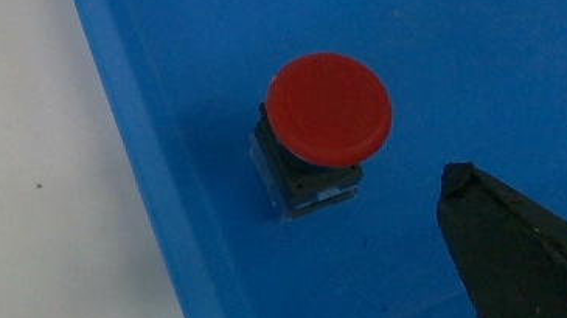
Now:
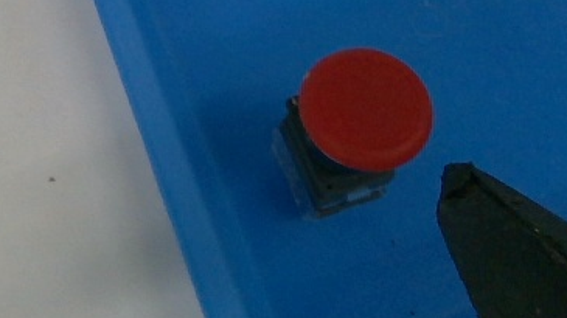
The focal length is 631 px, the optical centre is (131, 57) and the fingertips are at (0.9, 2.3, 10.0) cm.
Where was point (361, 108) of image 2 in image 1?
[326, 108]
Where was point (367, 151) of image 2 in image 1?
[331, 148]
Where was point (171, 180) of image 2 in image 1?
[152, 186]
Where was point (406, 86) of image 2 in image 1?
[366, 86]
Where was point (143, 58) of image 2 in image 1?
[126, 68]
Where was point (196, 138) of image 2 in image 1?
[176, 146]
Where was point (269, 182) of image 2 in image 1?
[247, 186]
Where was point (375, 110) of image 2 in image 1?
[338, 110]
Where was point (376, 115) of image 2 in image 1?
[340, 114]
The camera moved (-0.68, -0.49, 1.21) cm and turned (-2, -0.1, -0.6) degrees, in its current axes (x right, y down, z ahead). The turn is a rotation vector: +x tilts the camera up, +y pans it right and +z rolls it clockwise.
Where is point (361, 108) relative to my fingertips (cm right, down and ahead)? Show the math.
Same point in image 1: (326, 108)
Lens distortion: small
Without the rotation = (326, 108) rotated by (2, 0.1, 0.6) degrees = (326, 88)
Shift in x = 326 − 361 = -35 px
Pixels from centre = 326 − 131 = 195 px
Depth = (focal length × move right − pixels from centre × move ahead) / shift = (631 × (-0.68) − 195 × 1.21) / (-35) = (-429.08 − 235.95) / (-35) = -665.03 / (-35) = 19.0 cm
Right of the camera = (x − centre x) × depth / focal length = (361 − 131) × 19.0 / 631 = 6.9 cm
Down from the camera = (y − centre y) × depth / focal length = (108 − 57) × 19.0 / 631 = 1.5 cm
Offset = (right, down, depth) − fingertips = (6.9, 1.5, 19.0) − (0.9, 2.3, 10.0) = (6.0, -0.8, 9.0) cm
If I closed now, would that point be between the fingertips? no
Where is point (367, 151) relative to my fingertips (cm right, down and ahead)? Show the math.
Same point in image 1: (331, 148)
Lens distortion: small
Without the rotation = (331, 148) rotated by (2, 0.1, 0.6) degrees = (330, 128)
Shift in x = 330 − 367 = -37 px
Pixels from centre = 330 − 131 = 199 px
Depth = (focal length × move right − pixels from centre × move ahead) / shift = (631 × (-0.68) − 199 × 1.21) / (-37) = (-429.08 − 240.79) / (-37) = -669.87 / (-37) = 18.1 cm
Right of the camera = (x − centre x) × depth / focal length = (367 − 131) × 18.1 / 631 = 6.8 cm
Down from the camera = (y − centre y) × depth / focal length = (151 − 57) × 18.1 / 631 = 2.7 cm
Offset = (right, down, depth) − fingertips = (6.8, 2.7, 18.1) − (0.9, 2.3, 10.0) = (5.9, 0.4, 8.1) cm
If I closed now, would that point be between the fingertips? no
